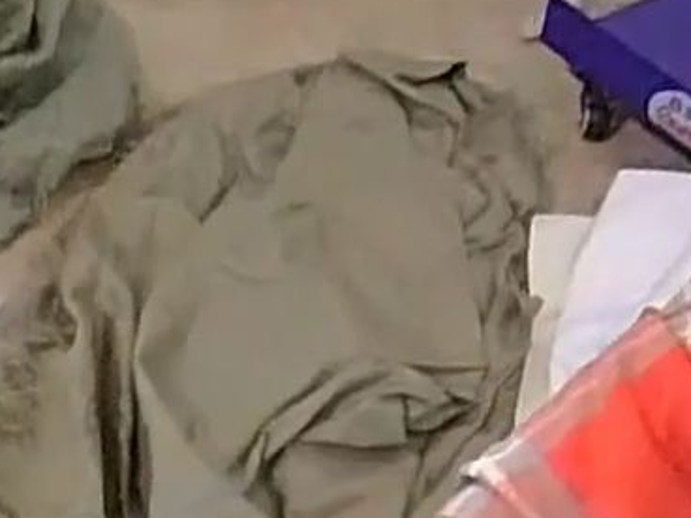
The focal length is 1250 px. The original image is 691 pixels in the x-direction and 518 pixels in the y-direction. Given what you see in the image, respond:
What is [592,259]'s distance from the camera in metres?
1.14

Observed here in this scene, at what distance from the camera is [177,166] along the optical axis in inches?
47.19

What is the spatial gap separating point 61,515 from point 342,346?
1.012 feet

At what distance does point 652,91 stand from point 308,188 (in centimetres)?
38.6

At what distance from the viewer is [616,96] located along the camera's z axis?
134.3cm

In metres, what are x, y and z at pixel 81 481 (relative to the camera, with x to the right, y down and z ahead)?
(-0.184, 0.156, 0.853)

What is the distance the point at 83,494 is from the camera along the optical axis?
0.85 meters

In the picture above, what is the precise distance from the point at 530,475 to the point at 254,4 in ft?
3.97

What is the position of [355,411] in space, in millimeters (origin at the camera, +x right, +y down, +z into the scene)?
(6, 115, 948)

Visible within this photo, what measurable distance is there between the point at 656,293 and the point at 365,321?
0.807 ft

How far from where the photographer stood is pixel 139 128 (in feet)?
4.08

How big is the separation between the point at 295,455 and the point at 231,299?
153 mm

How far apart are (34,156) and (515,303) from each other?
1.521ft

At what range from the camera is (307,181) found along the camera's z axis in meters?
1.22

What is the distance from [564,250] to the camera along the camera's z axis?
3.905ft

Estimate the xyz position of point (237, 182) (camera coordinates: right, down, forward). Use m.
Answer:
(-0.105, -0.073, 1.196)

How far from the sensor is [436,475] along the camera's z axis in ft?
3.16

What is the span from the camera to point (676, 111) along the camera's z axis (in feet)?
4.10
